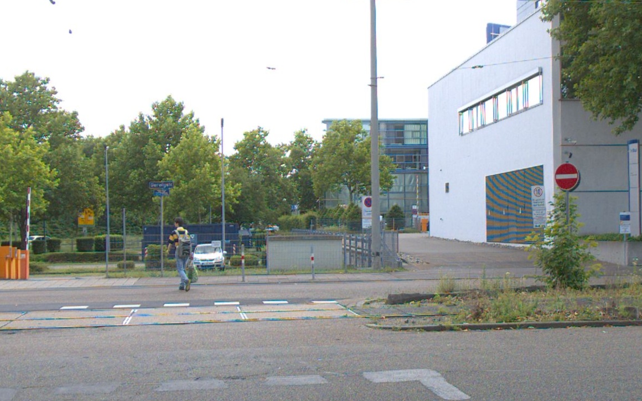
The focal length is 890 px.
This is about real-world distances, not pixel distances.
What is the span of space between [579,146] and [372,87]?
11419 millimetres

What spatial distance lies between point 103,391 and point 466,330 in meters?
6.04

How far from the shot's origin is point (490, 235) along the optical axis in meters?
46.5

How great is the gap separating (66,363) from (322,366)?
2.99m

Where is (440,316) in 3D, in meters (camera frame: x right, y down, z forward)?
(2.09, 1.91, 15.43)

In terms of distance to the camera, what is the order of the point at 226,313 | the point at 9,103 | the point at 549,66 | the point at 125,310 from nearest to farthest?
the point at 226,313 < the point at 125,310 < the point at 549,66 < the point at 9,103

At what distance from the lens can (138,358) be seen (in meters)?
10.6

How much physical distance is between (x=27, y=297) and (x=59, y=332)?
27.7ft

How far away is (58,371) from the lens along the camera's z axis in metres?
9.68

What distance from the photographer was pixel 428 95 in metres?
60.4

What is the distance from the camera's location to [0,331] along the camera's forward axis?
14.4 m

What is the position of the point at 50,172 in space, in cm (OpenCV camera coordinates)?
(-2018, -197, 6750)

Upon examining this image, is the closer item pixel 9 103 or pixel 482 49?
pixel 482 49

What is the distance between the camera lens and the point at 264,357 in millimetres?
10365

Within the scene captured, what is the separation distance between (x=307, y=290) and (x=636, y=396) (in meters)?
15.0

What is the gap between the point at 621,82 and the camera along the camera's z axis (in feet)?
94.9

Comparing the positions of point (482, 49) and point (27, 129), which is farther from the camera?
point (27, 129)

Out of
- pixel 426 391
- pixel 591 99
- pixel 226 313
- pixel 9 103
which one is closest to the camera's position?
pixel 426 391

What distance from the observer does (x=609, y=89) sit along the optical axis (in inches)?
1180

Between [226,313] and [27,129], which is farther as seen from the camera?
[27,129]

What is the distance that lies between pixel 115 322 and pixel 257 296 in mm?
5344

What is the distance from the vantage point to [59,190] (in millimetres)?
79468

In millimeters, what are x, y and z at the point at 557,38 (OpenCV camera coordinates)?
(9099, -5940, 34193)
